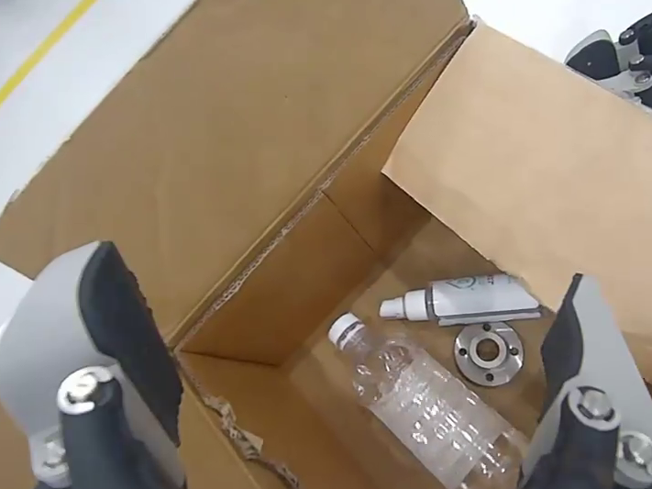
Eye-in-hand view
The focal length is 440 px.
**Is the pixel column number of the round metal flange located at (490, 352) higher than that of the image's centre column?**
yes

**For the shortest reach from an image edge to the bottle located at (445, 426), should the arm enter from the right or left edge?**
right

